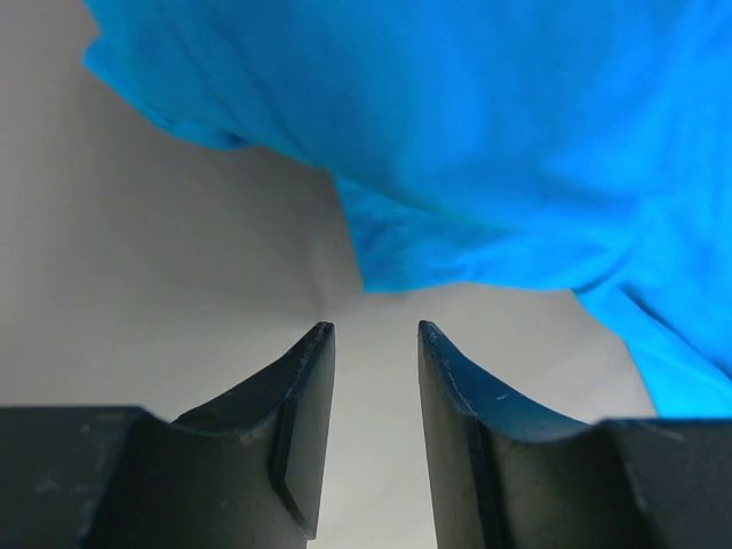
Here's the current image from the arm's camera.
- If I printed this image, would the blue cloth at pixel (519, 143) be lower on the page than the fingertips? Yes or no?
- no
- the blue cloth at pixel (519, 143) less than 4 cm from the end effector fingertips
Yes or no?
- no
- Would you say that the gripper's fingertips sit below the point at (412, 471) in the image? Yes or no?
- no
